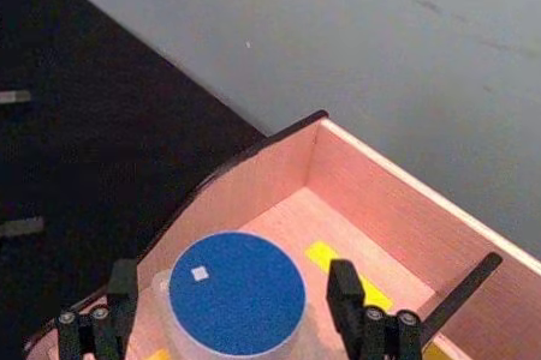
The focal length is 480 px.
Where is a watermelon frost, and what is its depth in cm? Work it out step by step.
Position in the image: (235, 293)
Edge pixels: (170, 302), (305, 299)
Span in pixels = √((305 − 170)² + (302 − 299)²) = 135 px
True span ≈ 5.0 cm
Distance = focal length × true span / span in pixels = 480 × 5.0 / 135 = 17.8 cm
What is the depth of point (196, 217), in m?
0.236
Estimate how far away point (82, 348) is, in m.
0.132
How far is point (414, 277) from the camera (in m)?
0.248
